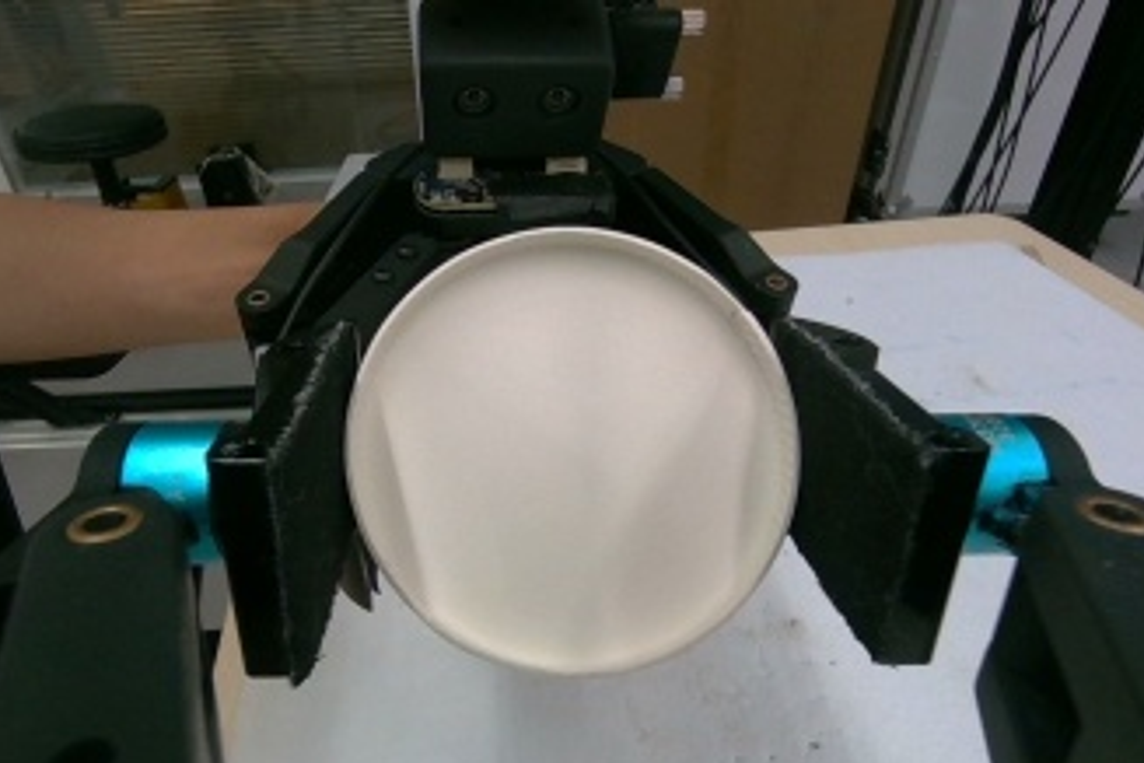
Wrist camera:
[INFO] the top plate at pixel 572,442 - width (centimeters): 5
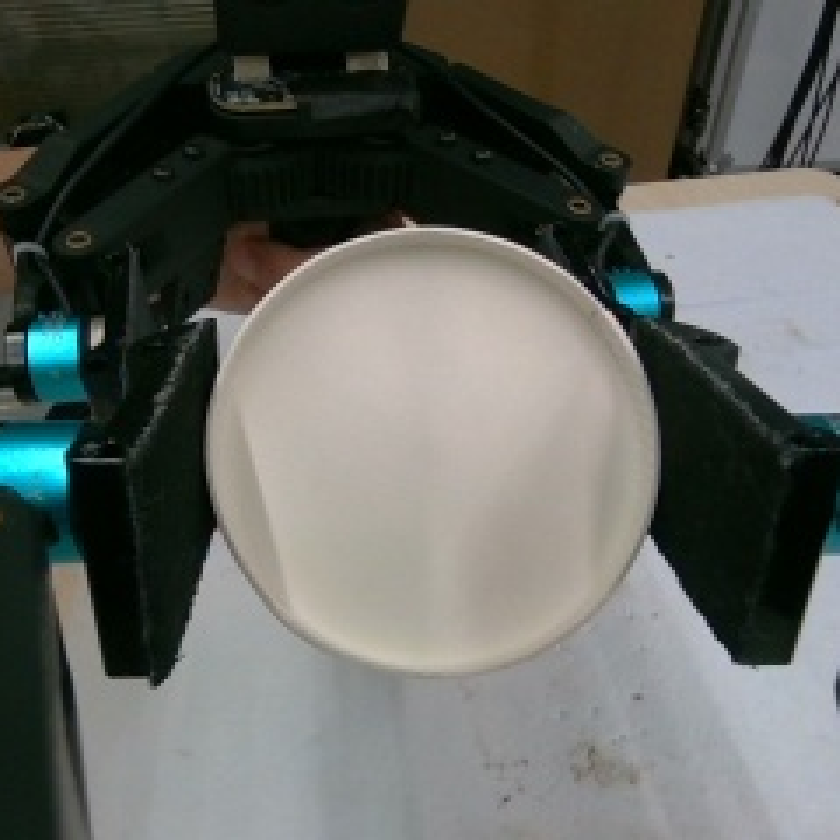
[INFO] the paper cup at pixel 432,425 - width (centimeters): 5
